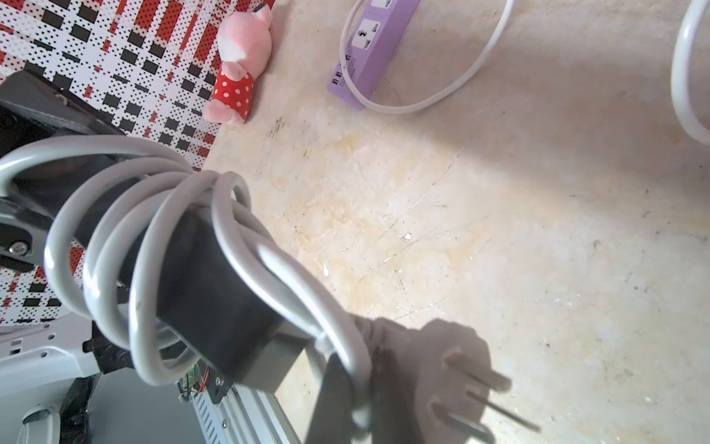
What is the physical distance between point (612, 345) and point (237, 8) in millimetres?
748

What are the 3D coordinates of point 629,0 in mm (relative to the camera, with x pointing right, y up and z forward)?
(216, 162, 242)

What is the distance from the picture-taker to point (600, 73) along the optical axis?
0.813 ft

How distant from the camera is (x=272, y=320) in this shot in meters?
0.10

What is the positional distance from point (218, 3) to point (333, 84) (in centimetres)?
38.8

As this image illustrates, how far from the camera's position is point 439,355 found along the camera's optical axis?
8.6 cm

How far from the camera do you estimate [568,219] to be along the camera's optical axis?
249 mm

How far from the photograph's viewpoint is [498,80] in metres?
0.30

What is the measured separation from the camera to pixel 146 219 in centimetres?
10.9

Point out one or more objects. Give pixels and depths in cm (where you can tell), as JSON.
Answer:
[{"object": "grey plug", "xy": [447, 362], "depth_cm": 8.6}, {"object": "purple power strip", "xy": [374, 30], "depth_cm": 37.8}, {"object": "thick white cord", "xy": [132, 230]}, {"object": "black power strip", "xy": [213, 279], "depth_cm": 10.6}]

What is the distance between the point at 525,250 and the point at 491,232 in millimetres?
31

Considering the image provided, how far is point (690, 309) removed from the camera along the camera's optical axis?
203 mm

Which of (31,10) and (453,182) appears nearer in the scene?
(453,182)

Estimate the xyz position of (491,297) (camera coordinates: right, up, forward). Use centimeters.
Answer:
(11.4, -5.7, 27.8)

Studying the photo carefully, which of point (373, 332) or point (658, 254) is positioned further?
point (658, 254)

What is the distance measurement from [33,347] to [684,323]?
23.21 inches

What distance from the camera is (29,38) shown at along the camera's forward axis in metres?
0.48
